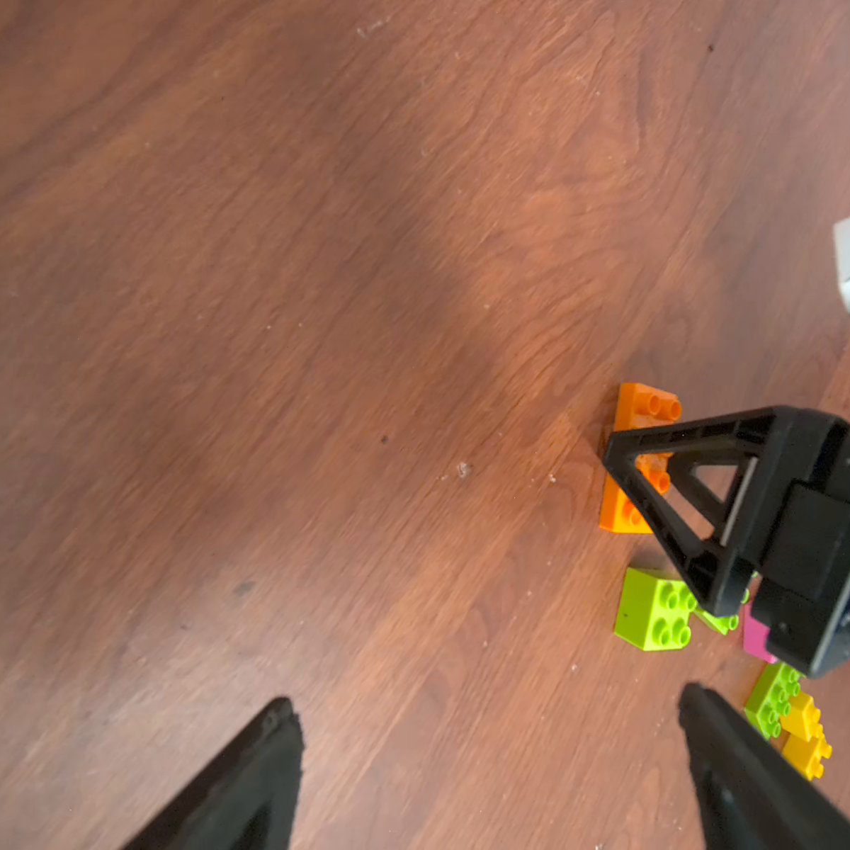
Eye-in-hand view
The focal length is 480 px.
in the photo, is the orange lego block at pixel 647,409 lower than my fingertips No.
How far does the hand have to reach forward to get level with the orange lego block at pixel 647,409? The gripper's remaining advance to be level with the orange lego block at pixel 647,409 is 13.7 centimetres.
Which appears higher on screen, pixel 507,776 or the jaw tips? The jaw tips are higher in the image.
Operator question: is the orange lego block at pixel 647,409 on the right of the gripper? Yes
